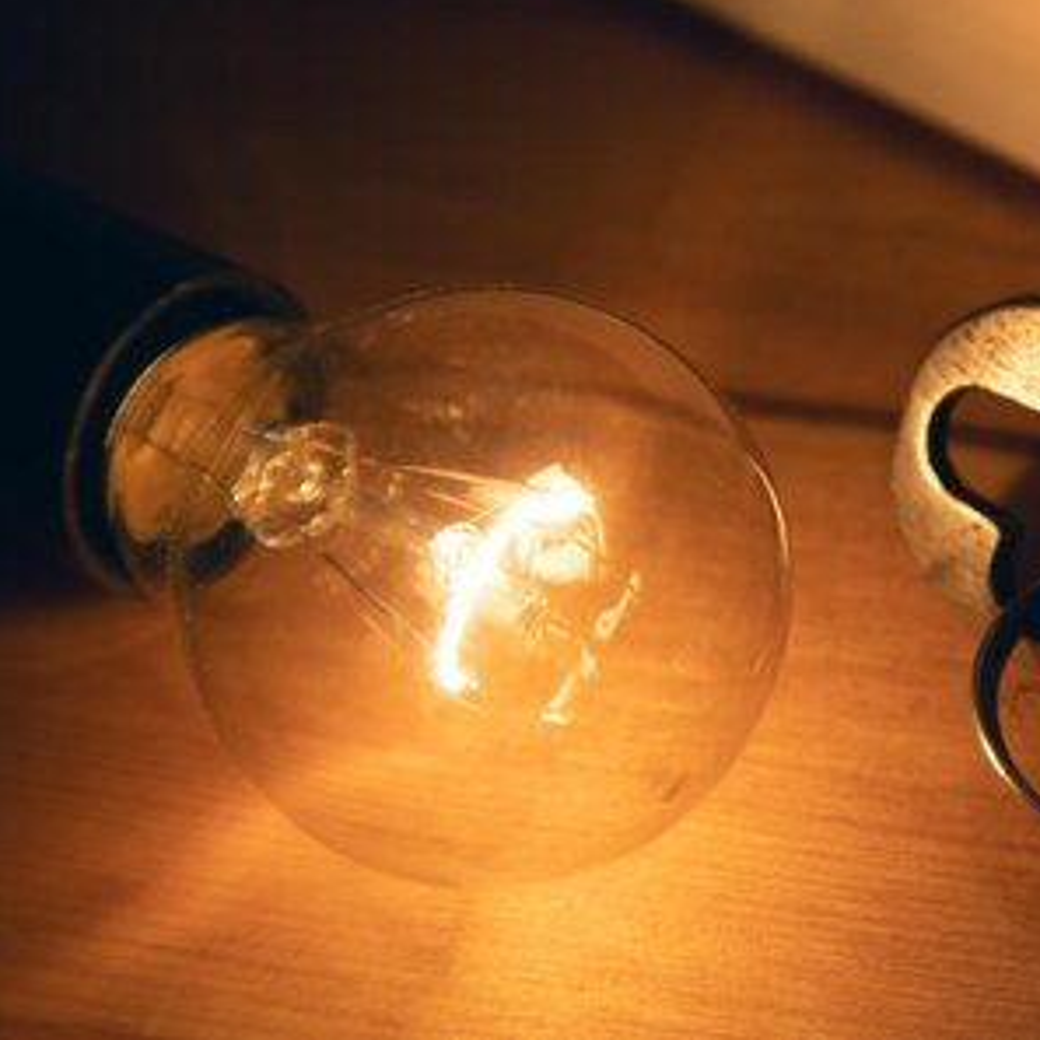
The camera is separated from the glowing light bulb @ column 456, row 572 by 305 mm.
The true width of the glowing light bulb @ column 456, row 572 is 60 mm.
